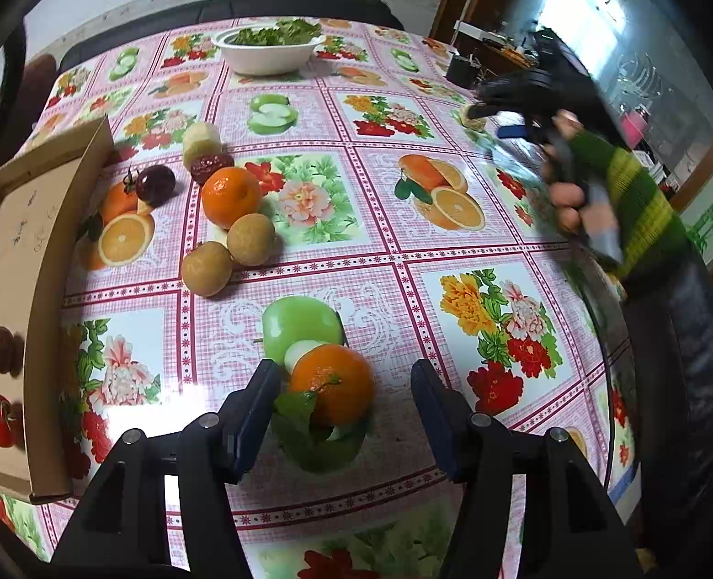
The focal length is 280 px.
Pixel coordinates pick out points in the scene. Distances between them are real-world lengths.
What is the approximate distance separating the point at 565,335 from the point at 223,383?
22.7 cm

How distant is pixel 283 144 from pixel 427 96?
0.245 meters

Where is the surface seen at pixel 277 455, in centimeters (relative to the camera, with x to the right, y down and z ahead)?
(-3.4, 7.3, 10.4)

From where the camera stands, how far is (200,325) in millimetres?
125

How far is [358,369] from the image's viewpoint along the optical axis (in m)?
0.106

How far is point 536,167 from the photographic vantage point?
294 mm

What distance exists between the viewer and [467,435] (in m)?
0.069

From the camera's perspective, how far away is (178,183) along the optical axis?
0.540 feet

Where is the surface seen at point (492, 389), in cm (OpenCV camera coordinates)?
(7.7, 5.6, 13.9)

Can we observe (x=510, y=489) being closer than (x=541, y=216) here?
Yes

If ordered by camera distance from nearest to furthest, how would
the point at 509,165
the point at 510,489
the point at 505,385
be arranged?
the point at 510,489, the point at 505,385, the point at 509,165

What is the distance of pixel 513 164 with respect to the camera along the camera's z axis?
0.279 metres

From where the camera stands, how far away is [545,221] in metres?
0.239

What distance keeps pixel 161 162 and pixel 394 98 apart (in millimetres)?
272

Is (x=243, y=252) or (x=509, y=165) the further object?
(x=509, y=165)

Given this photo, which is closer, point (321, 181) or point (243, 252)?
point (243, 252)

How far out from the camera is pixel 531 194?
25.6 cm

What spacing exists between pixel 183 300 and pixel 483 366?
169mm

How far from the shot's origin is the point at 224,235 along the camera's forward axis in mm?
153

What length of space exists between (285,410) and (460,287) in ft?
0.419

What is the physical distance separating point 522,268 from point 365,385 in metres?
0.163

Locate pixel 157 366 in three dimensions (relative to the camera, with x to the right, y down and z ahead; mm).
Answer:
(-96, 38, 109)

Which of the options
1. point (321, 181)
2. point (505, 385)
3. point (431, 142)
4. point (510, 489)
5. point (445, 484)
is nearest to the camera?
point (510, 489)
